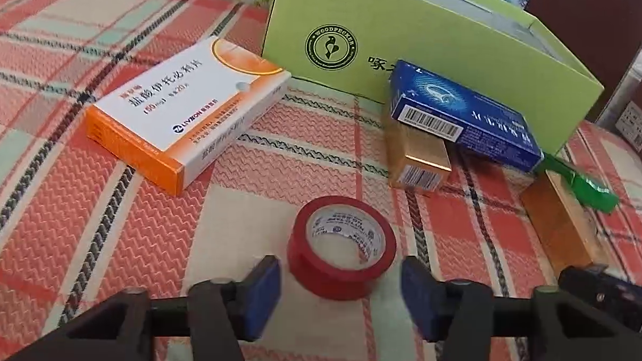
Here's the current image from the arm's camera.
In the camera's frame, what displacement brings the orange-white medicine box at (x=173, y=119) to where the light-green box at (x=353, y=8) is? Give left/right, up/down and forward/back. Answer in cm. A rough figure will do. right: 9 centimetres, up: 8 centimetres and forward: 6 centimetres
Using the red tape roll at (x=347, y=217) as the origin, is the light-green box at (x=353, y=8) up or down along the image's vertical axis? up
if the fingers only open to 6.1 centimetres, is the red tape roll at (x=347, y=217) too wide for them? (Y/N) N
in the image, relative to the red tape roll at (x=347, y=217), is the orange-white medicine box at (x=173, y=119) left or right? left
